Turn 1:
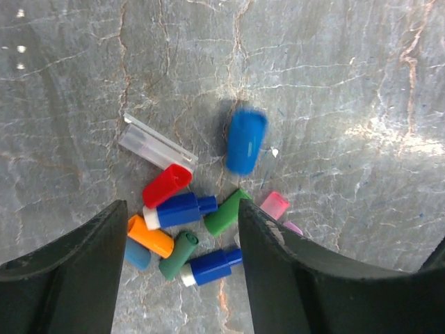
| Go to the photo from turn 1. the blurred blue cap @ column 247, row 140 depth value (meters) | 0.14 |
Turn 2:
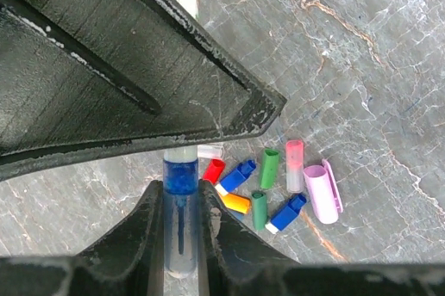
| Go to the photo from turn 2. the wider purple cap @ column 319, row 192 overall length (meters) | 0.04 |
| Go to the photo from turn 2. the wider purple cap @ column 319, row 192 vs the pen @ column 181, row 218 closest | pen |
